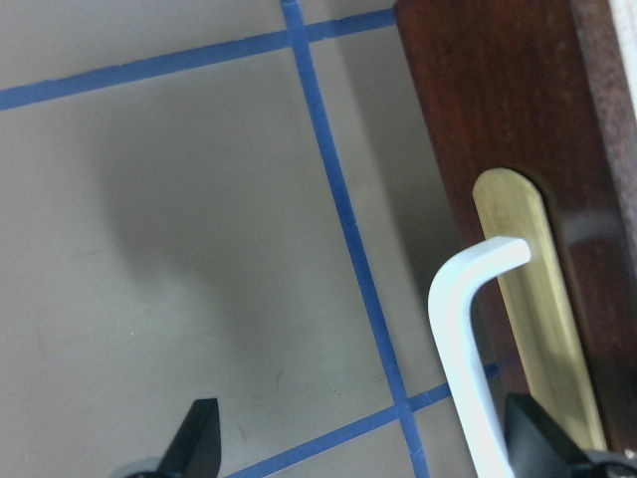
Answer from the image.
Input: Which sits in front relative to the camera, the surface at column 201, row 433 or the surface at column 558, row 336?
Output: the surface at column 201, row 433
Input: Looking at this photo, what's the depth of the surface at column 286, row 193?
Output: 273 mm
Input: the depth at the surface at column 608, row 427?
Output: 151 mm
Input: What's the depth of the white handle at pixel column 458, row 330 in this frame?
Output: 155 mm
Input: Are the camera and the surface at column 389, row 256 separated by more than 200 mm? Return a boolean.
Output: true
Input: What distance separates the surface at column 411, row 26 from the camera?
Output: 182 mm
